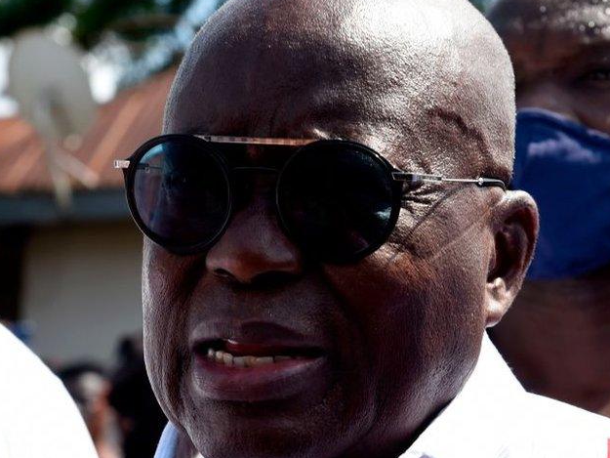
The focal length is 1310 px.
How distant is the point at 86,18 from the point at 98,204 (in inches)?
379

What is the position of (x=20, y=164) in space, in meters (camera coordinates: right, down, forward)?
(-2.74, -0.62, 12.59)

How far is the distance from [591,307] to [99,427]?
15.2 feet

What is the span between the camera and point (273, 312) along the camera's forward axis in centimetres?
171

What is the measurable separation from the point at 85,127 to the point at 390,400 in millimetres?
8570

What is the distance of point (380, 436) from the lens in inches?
71.0

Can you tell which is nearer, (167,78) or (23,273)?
(23,273)

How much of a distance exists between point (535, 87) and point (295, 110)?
1444mm

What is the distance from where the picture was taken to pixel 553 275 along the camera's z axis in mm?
3041

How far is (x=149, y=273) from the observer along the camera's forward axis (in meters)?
1.88

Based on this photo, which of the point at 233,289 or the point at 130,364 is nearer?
the point at 233,289

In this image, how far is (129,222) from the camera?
11.9 meters

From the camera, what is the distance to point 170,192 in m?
1.82

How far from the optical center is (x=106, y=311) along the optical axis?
39.7 feet

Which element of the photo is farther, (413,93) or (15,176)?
(15,176)

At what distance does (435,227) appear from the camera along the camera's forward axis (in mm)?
1788

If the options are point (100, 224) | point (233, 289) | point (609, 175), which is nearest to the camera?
point (233, 289)

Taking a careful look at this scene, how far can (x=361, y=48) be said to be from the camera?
5.91ft

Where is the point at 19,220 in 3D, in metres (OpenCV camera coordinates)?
(-2.53, -0.08, 11.55)

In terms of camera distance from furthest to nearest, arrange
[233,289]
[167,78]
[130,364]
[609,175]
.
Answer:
[167,78], [130,364], [609,175], [233,289]

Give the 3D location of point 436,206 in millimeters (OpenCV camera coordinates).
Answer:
(181, -31, 1796)

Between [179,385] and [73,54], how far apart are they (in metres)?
8.27

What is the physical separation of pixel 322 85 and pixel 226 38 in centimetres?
20
